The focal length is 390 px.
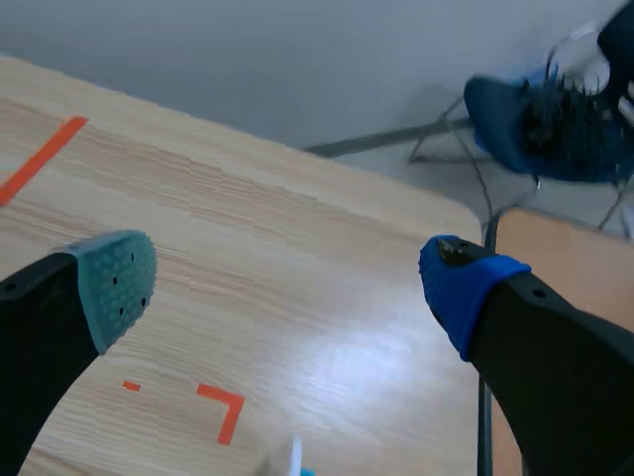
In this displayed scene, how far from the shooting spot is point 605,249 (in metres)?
0.667

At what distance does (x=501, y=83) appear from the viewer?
4.046ft

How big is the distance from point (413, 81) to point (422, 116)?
0.170 m

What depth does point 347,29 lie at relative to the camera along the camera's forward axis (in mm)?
1045

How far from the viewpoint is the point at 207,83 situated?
1.119 m

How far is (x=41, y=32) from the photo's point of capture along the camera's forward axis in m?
0.912

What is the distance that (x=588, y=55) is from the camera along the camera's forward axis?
4.014 ft

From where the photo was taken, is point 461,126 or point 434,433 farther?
point 461,126

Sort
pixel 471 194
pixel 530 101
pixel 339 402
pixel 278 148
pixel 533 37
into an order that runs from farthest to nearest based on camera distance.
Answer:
pixel 471 194
pixel 530 101
pixel 533 37
pixel 278 148
pixel 339 402

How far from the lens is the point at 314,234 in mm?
452

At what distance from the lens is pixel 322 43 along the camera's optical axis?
3.517 feet

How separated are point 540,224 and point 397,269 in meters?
0.367

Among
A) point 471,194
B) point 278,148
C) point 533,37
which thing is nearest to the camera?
point 278,148

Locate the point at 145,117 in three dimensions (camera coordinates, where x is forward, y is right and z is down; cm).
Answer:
(50.2, -23.2, -15.5)

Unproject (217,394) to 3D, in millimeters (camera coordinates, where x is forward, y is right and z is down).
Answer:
(343, -94, 141)

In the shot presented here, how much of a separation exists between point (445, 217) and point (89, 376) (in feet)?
1.394

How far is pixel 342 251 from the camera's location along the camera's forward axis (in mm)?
447

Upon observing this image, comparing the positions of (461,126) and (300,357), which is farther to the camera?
(461,126)

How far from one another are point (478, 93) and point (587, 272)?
75.0cm

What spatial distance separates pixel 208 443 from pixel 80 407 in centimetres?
11.0

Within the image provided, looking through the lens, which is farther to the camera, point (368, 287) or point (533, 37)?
point (533, 37)

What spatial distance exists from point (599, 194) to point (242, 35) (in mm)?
1432

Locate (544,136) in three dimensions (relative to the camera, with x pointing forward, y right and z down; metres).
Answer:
(1.161, 0.669, -0.302)
